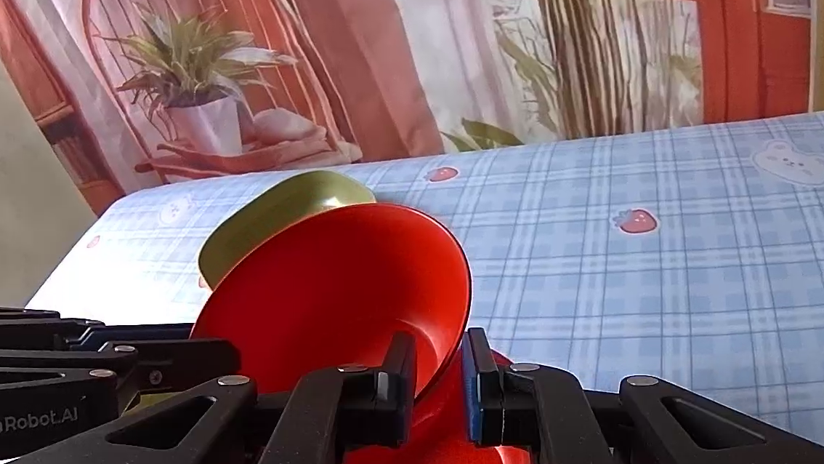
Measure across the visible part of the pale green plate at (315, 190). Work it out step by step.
Physical span: about 14.7 cm
Opposite edges: (198, 262), (351, 178)
Apparent span = sqrt((351 - 198)^2 + (262 - 178)^2) = 175 px
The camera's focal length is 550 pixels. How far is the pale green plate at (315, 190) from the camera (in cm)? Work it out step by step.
Distance = focal length * physical span / apparent span = 550 * 14.7 / 175 = 46.2 cm
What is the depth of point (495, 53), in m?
0.509
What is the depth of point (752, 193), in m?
0.334
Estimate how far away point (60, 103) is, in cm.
80.4
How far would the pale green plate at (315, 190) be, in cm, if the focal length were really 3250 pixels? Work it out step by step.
Distance = focal length * physical span / apparent span = 3250 * 14.7 / 175 = 273.0 cm
